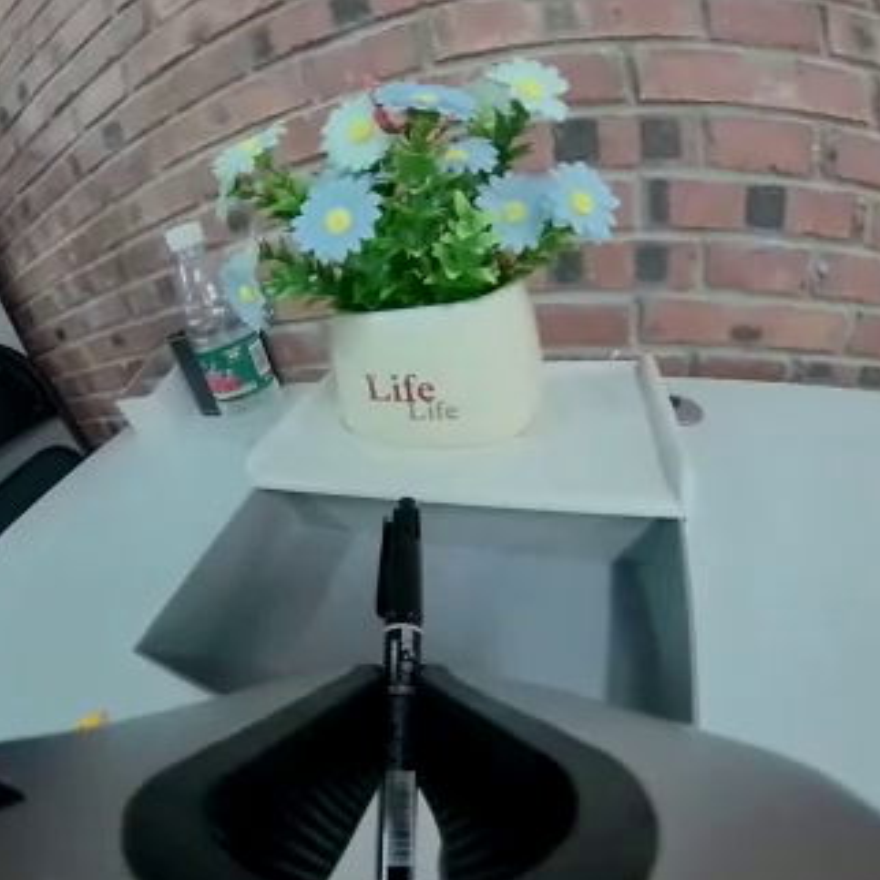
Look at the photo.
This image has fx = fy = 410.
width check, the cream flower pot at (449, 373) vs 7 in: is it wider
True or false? false
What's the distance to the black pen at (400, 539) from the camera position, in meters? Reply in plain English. Seen from the camera, the black pen at (400, 539) lies at a depth of 0.145 m.
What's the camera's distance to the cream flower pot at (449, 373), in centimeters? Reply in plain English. From the viewpoint of this photo, the cream flower pot at (449, 373) is 19.9 cm away.
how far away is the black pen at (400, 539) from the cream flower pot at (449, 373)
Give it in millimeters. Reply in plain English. The Euclidean distance from the cream flower pot at (449, 373) to the black pen at (400, 539) measures 93 mm.
